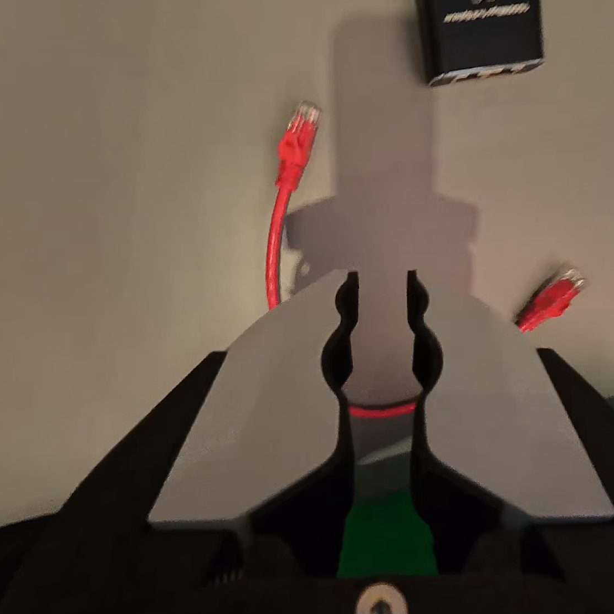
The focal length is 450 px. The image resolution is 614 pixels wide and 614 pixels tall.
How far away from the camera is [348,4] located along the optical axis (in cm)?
20.4

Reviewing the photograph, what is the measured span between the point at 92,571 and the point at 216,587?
19 millimetres

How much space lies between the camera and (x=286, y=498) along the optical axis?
6.8 centimetres

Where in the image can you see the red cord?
(280, 224)

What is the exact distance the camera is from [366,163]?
0.727 ft

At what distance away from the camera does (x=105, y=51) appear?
218mm

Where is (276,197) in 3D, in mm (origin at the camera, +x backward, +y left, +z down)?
(-229, 12, -55)

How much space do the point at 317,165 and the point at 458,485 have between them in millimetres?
187

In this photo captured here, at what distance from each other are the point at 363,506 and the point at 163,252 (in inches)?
7.17

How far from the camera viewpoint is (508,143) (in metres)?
0.21

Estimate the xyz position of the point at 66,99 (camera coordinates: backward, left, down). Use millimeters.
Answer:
(-224, 104, -94)

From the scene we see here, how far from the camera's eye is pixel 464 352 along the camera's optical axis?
0.09 meters

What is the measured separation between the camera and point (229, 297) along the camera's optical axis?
0.24 metres

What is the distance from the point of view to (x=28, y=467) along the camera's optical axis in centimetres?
27.3
